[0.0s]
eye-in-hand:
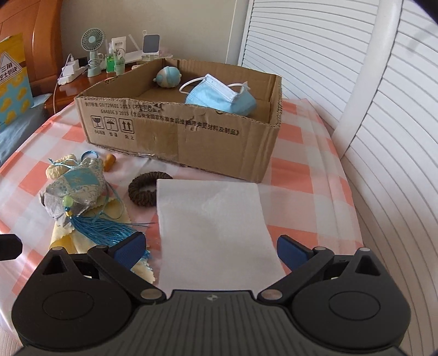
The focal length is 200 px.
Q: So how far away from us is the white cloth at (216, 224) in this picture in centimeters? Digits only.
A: 17.1
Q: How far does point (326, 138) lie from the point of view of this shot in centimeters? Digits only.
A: 33.8
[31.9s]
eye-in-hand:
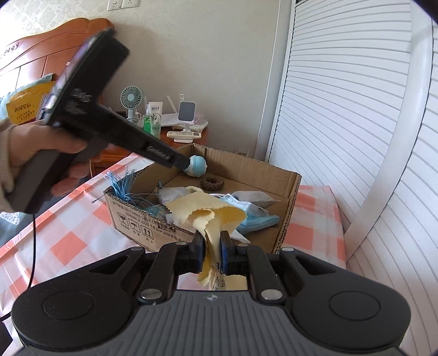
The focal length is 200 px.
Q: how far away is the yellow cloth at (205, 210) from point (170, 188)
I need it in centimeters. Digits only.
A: 20.7
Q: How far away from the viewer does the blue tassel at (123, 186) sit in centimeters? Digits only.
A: 29.4
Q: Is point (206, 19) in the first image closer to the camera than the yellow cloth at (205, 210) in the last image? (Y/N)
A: N
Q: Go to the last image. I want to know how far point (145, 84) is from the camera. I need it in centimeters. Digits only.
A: 89.3
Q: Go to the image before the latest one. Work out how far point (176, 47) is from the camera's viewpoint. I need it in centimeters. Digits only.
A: 81.1
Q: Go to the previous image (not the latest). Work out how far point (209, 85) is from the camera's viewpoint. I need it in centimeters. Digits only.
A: 27.2
